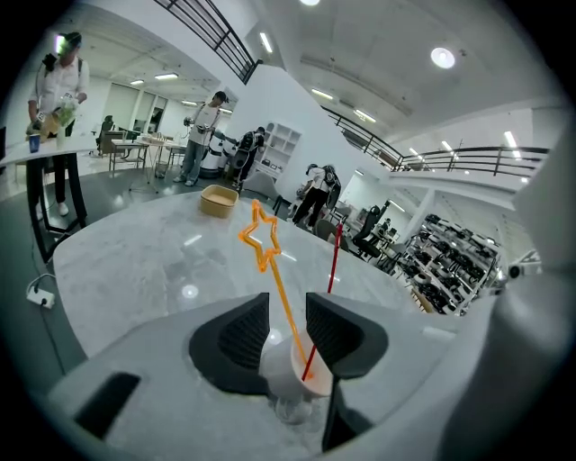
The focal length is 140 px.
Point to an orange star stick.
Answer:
(280,290)

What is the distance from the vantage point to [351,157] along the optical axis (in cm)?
327.4

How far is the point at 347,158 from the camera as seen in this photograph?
328.7cm

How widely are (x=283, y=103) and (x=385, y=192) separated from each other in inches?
162.12

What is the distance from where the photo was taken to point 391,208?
12.509 ft

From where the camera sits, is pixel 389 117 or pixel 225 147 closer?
pixel 225 147

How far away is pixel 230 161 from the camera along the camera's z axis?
3103 millimetres

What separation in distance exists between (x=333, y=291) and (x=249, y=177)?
1.545 m

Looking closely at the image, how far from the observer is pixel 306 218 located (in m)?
2.753

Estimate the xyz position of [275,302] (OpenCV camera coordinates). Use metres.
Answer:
(-0.025, 0.152, 0.251)

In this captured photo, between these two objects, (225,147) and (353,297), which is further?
(225,147)

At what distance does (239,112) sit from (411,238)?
18.079 feet

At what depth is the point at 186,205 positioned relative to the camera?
383 millimetres

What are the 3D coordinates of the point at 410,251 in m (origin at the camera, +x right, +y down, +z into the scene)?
(2.904, 0.597, 2.549)

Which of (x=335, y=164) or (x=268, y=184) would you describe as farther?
(x=335, y=164)

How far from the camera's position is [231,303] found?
0.079 metres

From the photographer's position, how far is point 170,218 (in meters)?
0.301

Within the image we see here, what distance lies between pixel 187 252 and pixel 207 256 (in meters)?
0.043
